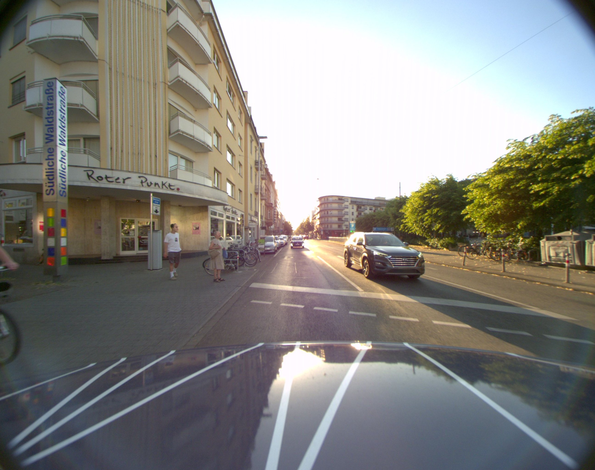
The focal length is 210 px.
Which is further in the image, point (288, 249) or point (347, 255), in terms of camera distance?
point (288, 249)

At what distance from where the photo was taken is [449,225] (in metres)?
20.0

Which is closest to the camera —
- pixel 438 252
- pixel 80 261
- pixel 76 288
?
pixel 76 288

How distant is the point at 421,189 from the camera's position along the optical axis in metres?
24.2

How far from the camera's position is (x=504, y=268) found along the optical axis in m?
10.4

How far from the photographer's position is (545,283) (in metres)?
7.43

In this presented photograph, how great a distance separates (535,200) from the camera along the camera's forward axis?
10.8m

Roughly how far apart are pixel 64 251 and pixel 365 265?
388 inches

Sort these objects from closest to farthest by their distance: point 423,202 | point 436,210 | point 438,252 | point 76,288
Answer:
point 76,288, point 438,252, point 436,210, point 423,202

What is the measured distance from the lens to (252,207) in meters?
31.0

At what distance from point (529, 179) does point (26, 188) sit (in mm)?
24042

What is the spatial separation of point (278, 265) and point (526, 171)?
14.5 metres

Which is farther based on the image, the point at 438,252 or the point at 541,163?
the point at 438,252

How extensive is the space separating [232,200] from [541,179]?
843 inches

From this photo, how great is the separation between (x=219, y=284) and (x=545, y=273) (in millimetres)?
13309

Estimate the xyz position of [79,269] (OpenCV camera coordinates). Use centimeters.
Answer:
(-1015, 146, 967)

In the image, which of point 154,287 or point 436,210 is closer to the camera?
point 154,287

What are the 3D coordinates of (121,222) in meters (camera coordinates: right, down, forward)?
(-10.57, -0.87, 12.43)

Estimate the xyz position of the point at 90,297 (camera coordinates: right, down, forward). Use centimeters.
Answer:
(-543, 156, 546)

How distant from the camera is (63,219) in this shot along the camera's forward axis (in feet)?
21.9

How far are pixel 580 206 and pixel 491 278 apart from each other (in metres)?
5.47

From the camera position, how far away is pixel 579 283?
7.37 meters

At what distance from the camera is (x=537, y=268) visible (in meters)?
10.1
